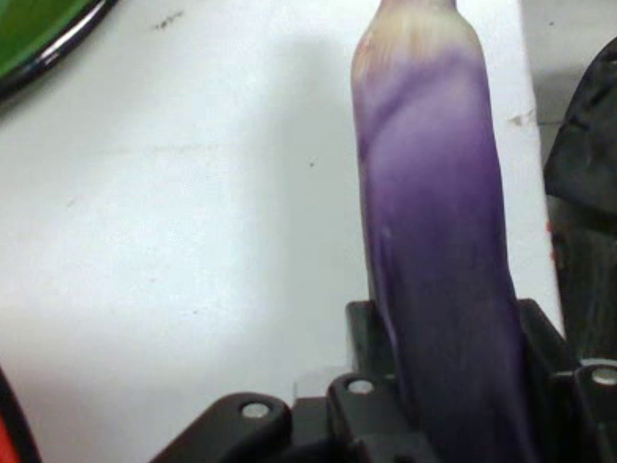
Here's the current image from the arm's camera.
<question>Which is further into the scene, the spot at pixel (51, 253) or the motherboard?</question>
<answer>not in frame</answer>
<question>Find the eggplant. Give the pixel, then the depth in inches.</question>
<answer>(435, 215), 7 inches</answer>
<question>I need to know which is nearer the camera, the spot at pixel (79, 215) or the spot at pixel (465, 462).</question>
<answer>the spot at pixel (465, 462)</answer>
